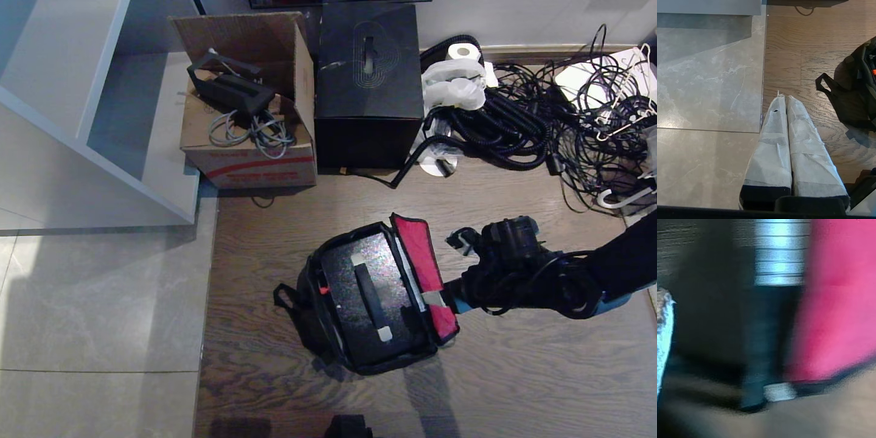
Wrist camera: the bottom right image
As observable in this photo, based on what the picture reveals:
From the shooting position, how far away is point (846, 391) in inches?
14.58

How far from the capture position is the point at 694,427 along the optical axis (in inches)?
18.74

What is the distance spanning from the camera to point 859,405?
37.2 centimetres

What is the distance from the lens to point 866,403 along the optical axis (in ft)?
1.210

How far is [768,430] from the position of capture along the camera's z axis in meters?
0.434

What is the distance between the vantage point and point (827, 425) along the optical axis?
0.399 meters

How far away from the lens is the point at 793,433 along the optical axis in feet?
1.386
